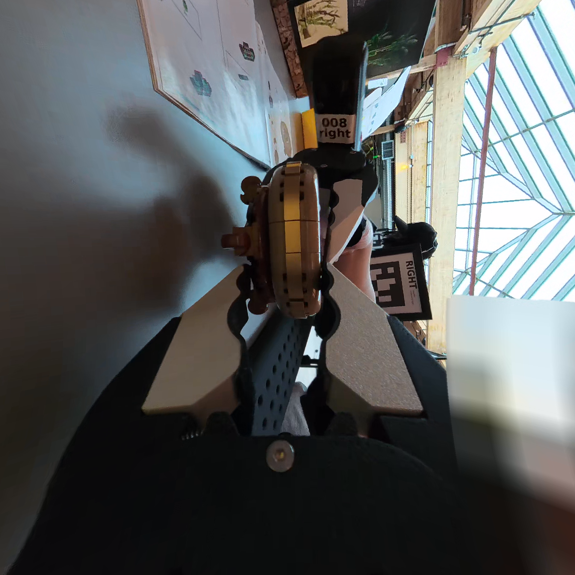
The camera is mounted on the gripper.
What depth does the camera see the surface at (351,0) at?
39.1 cm
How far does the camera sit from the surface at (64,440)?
8.6 cm
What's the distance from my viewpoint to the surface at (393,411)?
6.2 cm
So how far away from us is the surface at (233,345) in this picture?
8.1 cm
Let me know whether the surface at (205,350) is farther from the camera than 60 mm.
Yes
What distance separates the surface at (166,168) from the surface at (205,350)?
12.0 cm
